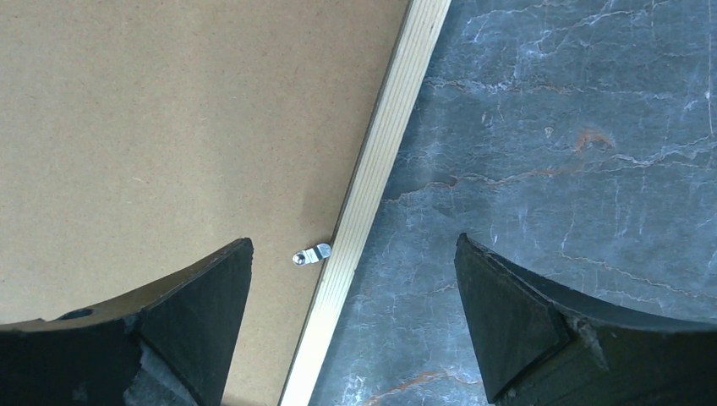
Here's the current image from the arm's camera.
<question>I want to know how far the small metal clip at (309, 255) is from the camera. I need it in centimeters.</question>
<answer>About 19.3 cm</answer>
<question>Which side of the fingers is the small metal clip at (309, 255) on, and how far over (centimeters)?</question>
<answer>Left 2.3 cm</answer>
